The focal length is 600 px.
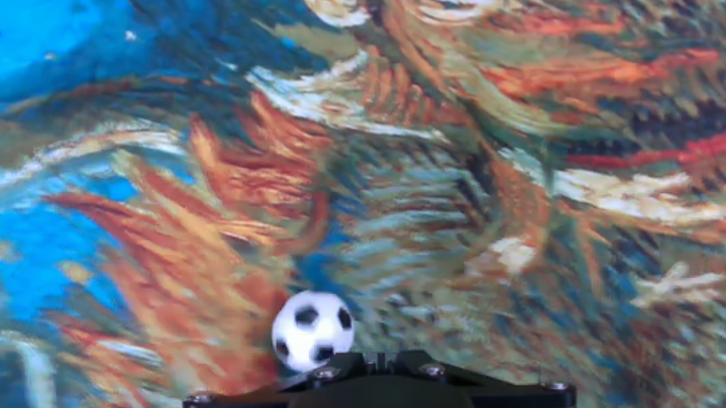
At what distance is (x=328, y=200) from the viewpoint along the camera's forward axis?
0.926 feet

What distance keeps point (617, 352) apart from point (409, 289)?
0.106 meters

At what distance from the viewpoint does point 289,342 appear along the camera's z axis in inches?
10.31

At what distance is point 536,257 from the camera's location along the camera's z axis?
11.23 inches

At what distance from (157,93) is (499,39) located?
156mm

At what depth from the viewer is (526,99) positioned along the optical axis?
0.276 metres

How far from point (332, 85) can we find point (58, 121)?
0.403 feet

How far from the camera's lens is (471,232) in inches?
11.19

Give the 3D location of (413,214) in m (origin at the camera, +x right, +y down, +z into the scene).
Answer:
(0.024, 0.005, 0.283)

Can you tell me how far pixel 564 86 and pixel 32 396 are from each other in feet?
0.947

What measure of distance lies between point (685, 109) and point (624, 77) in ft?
0.106

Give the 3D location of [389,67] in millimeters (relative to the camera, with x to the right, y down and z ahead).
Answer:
(12, -62, 275)

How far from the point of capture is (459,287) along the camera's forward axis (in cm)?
28.7

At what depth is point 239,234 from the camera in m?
0.283

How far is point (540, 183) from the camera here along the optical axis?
28.1 centimetres

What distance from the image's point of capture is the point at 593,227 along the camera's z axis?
283mm

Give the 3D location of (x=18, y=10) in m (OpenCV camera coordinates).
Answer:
(-0.151, -0.085, 0.270)

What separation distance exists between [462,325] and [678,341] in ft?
0.347
